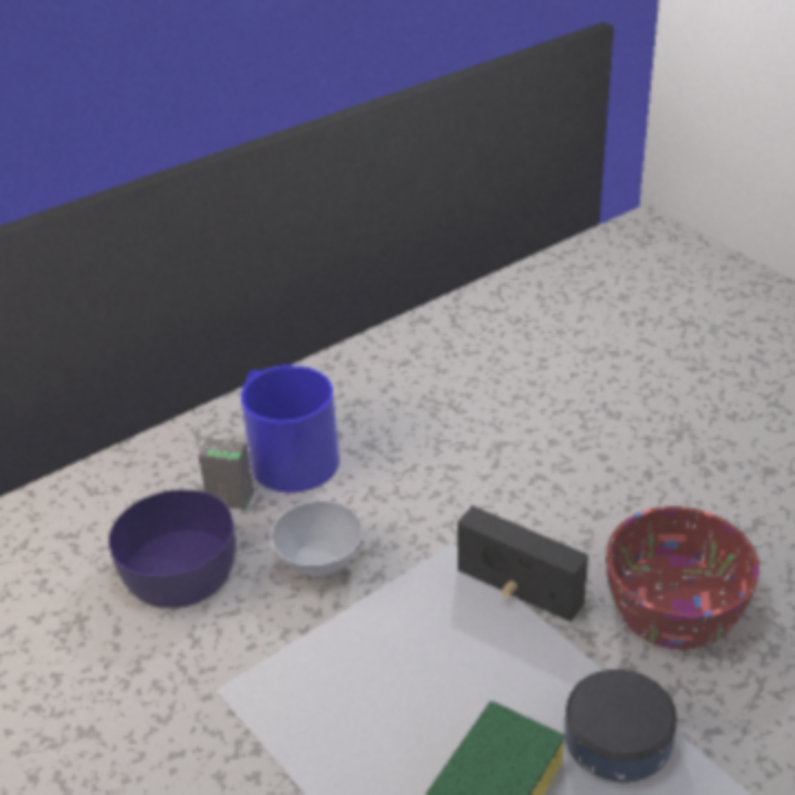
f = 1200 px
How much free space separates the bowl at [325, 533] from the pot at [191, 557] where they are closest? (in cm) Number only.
3.1
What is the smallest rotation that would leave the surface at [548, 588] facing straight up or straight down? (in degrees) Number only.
90
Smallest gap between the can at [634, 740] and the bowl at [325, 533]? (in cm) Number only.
23.1
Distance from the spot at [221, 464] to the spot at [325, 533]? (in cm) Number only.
11.5
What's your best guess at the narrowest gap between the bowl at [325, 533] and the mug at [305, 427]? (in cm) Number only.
5.6
